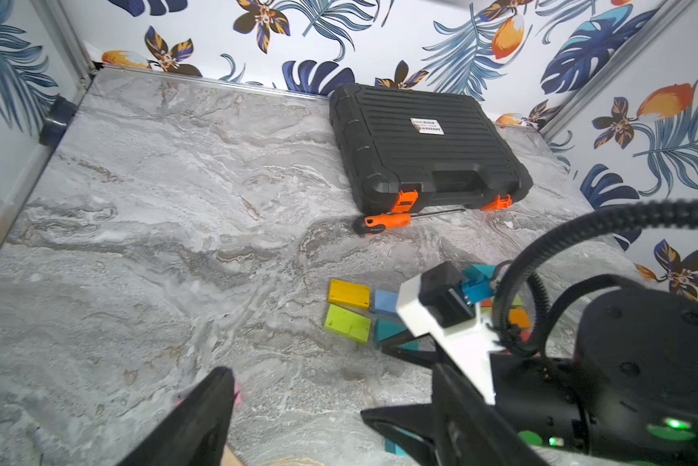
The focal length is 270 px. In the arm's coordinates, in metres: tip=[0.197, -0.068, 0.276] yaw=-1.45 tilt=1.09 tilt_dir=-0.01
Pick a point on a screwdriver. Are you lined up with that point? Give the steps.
Screwdriver: pixel (370, 225)
Going straight down, the gripper lands at: (276, 414)
Offset right in the image ≈ 0.121 m
Offset up in the image ≈ 0.244 m
Image right, in the arm's axes = (cos(yaw), sin(yaw)) = (cos(-1.45), sin(-1.45)) = (0.121, -0.993)
Image up, in the arm's axes = (-sin(yaw), cos(yaw)) = (0.993, 0.121)
Move = offset right * image right + offset up * image up = 0.121 * (0.121, -0.993) + 0.244 * (0.993, 0.121) = (0.257, -0.091) m
Target = tip + move = (0.197, -0.068) + (0.257, -0.091) = (0.454, -0.159) m
Length of the move = sqrt(0.257^2 + (-0.091)^2) = 0.273 m
Lined up (within 0.02 m)? 0.273 >= 0.02, so no
